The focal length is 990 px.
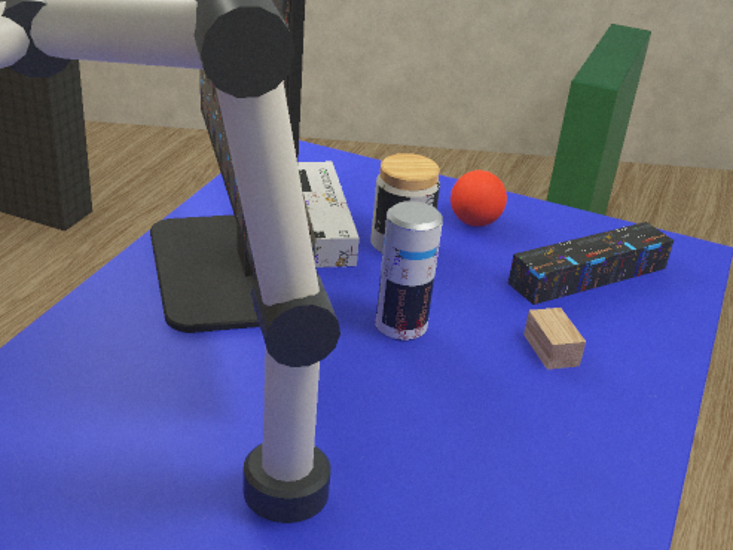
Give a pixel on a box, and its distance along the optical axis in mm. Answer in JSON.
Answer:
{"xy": [327, 216], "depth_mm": 1122}

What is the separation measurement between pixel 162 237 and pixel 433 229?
1.124 feet

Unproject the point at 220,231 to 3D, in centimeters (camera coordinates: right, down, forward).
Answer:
(-16.7, -5.0, 113.0)

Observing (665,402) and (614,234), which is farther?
(614,234)

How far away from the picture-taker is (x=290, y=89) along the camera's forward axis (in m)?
0.699

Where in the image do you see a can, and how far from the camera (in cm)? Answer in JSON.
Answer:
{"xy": [408, 269], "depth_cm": 94.4}

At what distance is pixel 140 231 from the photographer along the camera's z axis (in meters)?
2.893

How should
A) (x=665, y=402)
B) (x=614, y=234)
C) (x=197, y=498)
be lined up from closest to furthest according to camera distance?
(x=197, y=498) < (x=665, y=402) < (x=614, y=234)

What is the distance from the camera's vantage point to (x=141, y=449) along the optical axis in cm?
82.8

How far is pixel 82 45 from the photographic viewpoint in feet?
2.109

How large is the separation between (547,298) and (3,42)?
629 mm

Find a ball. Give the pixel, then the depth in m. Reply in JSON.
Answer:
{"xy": [478, 198], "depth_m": 1.163}

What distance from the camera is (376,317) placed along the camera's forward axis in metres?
0.998

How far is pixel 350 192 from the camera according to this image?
1.256 metres

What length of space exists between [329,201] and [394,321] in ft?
0.754

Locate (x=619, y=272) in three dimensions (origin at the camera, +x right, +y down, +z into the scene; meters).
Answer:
(0.282, -0.002, 1.114)

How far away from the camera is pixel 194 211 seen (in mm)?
1183

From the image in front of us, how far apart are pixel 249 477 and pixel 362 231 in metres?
0.470

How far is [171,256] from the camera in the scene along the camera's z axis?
1075 millimetres

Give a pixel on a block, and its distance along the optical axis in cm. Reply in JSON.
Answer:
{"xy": [553, 338], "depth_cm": 96.5}
